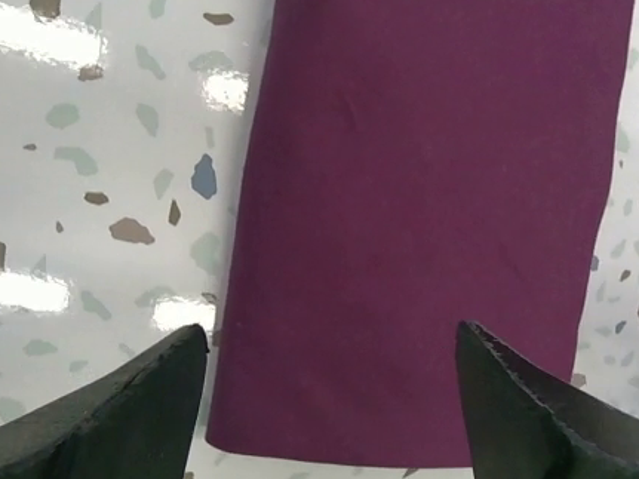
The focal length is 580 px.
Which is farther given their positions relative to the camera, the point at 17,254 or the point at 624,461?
the point at 17,254

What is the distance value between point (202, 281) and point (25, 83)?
0.395 ft

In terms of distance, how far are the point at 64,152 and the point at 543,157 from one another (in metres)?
0.24

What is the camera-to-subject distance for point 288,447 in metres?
0.29

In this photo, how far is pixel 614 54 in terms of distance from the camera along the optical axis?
0.30 m

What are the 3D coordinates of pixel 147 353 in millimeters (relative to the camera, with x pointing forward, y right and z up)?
(124, -36, -24)

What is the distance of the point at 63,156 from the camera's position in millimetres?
274

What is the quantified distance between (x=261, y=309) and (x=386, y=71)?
0.13m

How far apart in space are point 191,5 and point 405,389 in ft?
0.72

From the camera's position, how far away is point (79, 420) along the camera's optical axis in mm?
89

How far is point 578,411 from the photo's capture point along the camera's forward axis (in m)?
0.09

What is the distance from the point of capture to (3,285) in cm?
27.5

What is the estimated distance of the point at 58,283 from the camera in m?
0.28

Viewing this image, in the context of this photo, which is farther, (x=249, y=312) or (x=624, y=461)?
(x=249, y=312)

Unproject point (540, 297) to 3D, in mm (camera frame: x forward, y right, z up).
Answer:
(311, 122, -32)

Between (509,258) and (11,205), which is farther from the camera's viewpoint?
(509,258)

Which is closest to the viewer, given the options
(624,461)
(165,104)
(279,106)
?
(624,461)

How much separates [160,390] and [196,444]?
216 mm

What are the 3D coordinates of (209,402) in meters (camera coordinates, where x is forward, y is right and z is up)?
(0.309, -0.057, -0.086)

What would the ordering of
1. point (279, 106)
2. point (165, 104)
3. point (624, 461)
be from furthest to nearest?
point (165, 104)
point (279, 106)
point (624, 461)

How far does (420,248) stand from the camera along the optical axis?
0.933 ft

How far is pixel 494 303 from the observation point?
30.2cm

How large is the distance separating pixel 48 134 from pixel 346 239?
0.14 m
